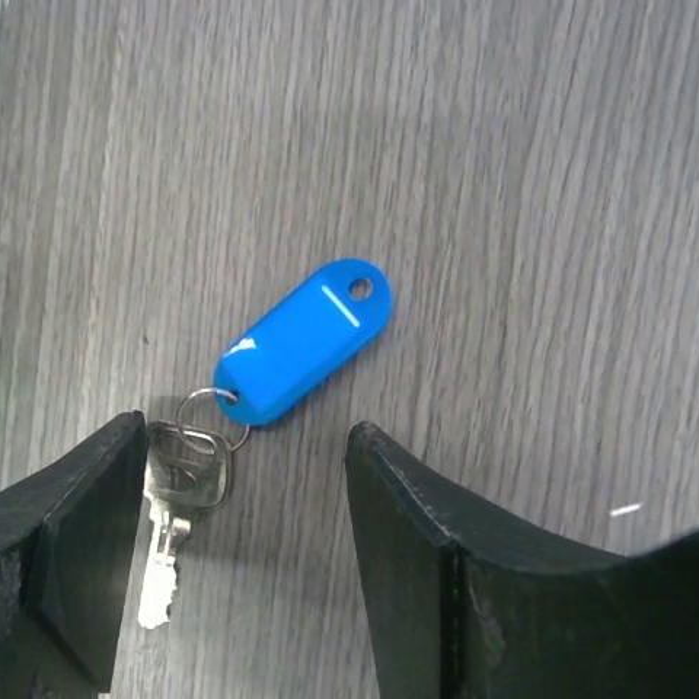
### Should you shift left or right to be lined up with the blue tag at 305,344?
Right.

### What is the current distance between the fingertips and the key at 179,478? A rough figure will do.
Around 2 centimeters.

